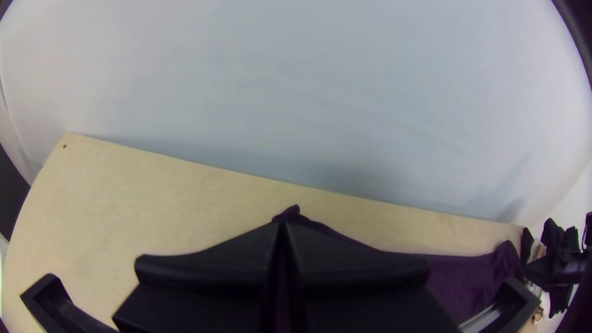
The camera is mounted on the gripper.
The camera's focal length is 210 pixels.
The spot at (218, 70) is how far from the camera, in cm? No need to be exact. Approximately 16 centimeters.
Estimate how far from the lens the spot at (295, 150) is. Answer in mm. I'd estimate 226 millimeters.
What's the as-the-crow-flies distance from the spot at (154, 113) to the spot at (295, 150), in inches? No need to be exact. Close to 6 inches.
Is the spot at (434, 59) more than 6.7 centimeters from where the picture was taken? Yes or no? Yes.
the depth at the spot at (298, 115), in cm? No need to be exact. 19 centimeters or so.
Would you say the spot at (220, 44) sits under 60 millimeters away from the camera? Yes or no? No.
